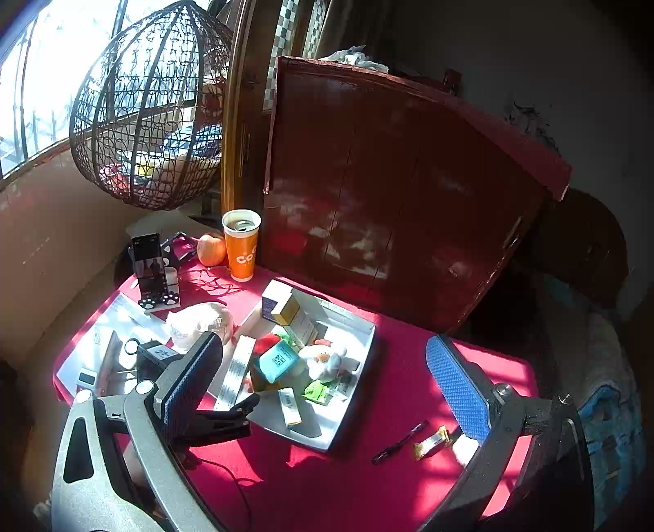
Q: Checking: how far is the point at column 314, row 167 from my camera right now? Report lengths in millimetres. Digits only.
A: 469
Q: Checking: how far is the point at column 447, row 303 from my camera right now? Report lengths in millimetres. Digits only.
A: 546
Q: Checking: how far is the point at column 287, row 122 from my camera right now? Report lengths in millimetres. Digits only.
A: 428
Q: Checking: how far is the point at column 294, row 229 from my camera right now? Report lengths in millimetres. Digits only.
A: 572
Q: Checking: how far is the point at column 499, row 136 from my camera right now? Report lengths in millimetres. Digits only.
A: 298
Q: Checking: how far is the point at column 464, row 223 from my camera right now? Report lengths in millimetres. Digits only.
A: 426
